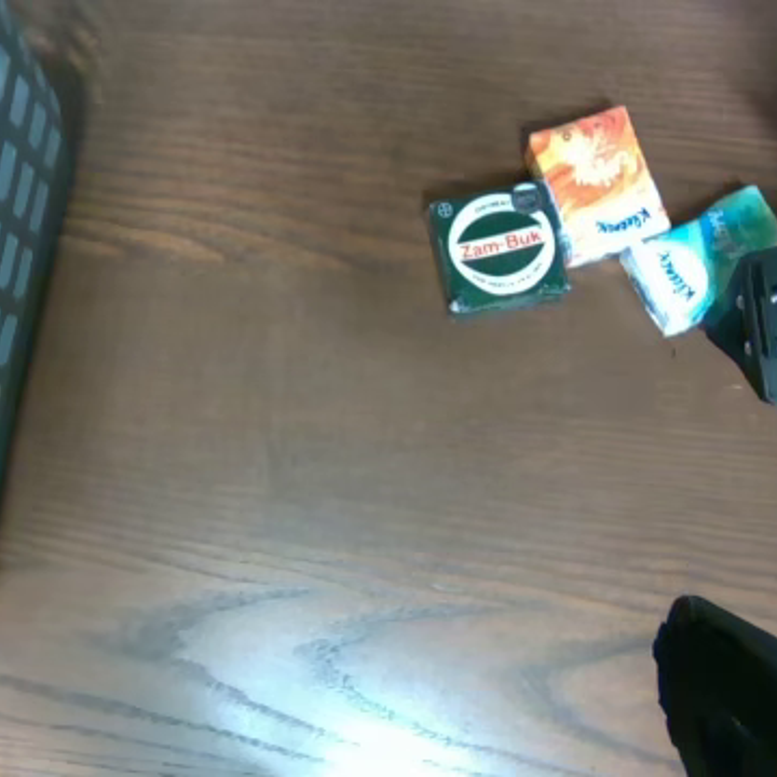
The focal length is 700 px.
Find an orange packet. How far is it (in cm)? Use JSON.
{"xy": [594, 182], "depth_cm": 36.9}
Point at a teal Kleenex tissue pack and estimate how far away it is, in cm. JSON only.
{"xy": [691, 257], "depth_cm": 35.6}
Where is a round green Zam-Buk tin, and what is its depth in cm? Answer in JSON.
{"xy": [503, 251], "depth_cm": 37.1}
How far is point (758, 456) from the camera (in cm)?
37.3
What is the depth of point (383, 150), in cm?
40.8
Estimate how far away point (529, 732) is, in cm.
36.5
